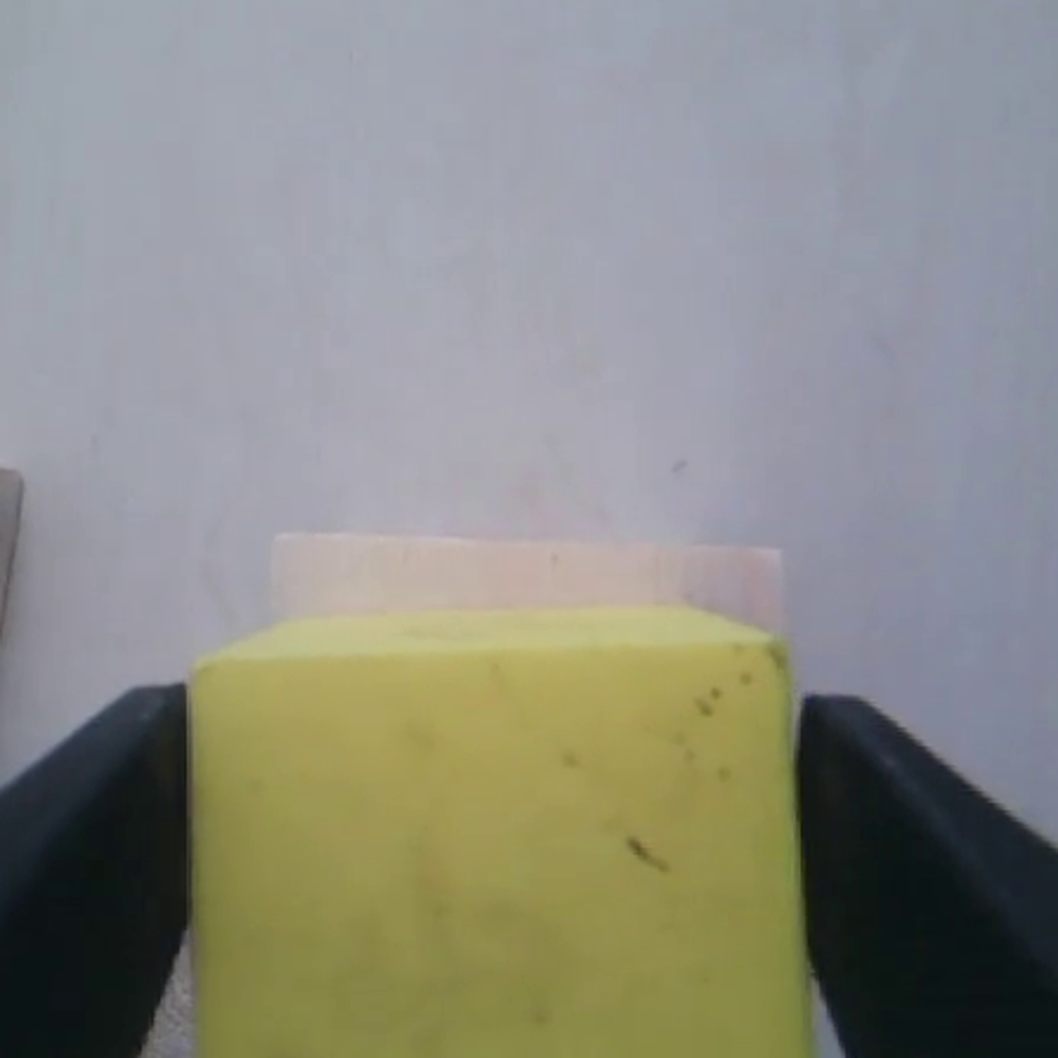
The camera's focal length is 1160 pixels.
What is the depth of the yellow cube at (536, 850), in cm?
10.8
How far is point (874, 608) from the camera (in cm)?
25.3
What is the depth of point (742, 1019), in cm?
10.8
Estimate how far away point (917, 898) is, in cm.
9.0
